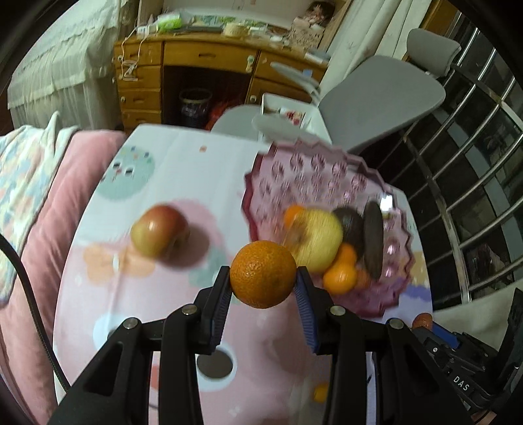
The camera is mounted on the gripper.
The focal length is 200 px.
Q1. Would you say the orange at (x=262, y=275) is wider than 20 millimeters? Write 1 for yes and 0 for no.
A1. 1

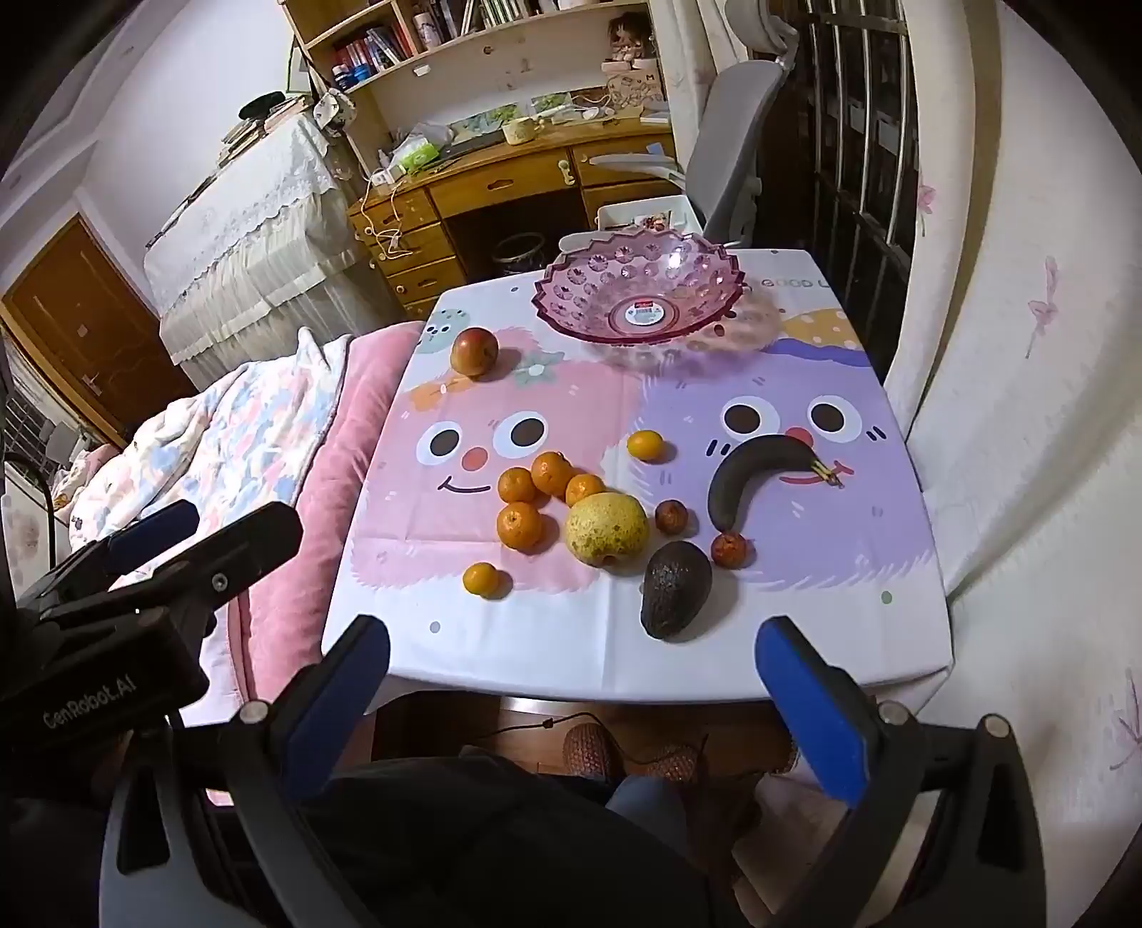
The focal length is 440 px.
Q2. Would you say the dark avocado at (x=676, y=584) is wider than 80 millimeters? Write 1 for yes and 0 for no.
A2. 0

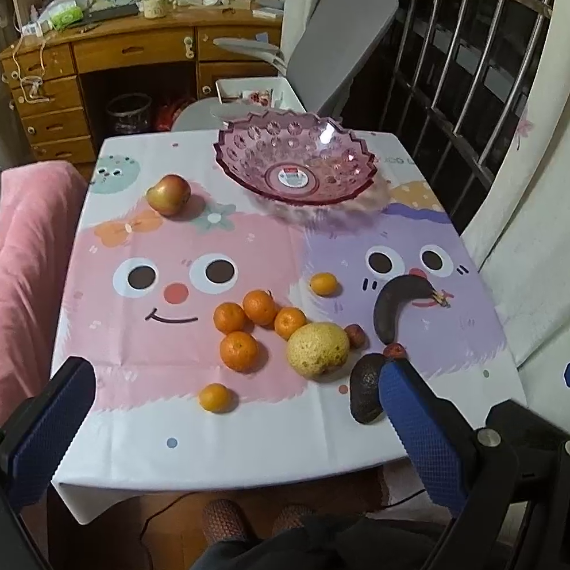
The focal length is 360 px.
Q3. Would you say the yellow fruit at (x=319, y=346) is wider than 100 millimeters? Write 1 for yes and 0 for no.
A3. 0

